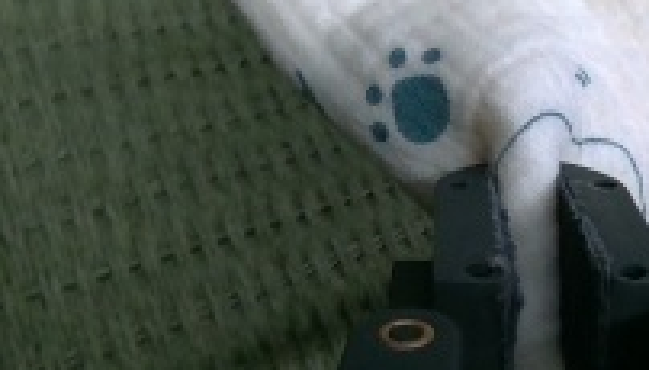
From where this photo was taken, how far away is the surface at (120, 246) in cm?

roughly 26.8 centimeters

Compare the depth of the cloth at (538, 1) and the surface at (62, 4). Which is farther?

the surface at (62, 4)

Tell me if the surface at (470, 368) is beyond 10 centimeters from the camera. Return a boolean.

false

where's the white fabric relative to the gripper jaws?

A fold of it is between the two black jaws.

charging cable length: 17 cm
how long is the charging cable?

17 cm

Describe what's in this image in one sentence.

A black gripper is pinching a white cloth with a blue-green paw print and thin dark line drawings, above a green woven surface.

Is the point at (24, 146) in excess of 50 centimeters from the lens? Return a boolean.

false

